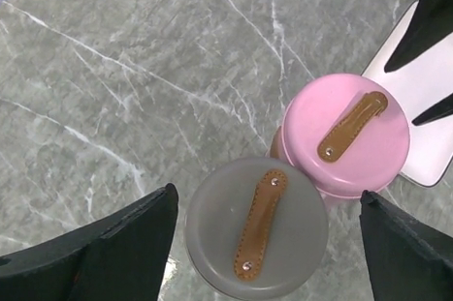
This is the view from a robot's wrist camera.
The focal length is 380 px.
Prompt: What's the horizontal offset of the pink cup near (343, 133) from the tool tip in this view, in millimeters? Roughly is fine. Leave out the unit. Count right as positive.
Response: 53

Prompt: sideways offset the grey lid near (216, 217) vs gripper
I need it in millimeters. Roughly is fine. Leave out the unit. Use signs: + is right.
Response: -42

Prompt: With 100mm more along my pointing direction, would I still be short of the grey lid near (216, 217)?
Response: no

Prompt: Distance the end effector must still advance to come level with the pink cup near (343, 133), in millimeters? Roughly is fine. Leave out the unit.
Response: 125

